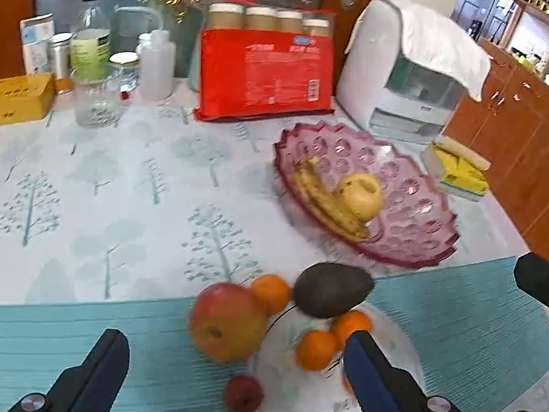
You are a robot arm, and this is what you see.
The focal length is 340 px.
Q1. To fill a windowsill from end to end, which would you need a smaller number of, the red pack or the dark avocado?
A1. The red pack

Q2. If the length of the dark avocado is found by multiplying the length of the red pack by some factor, would a factor bigger than 1 be wrong?
A2. Yes

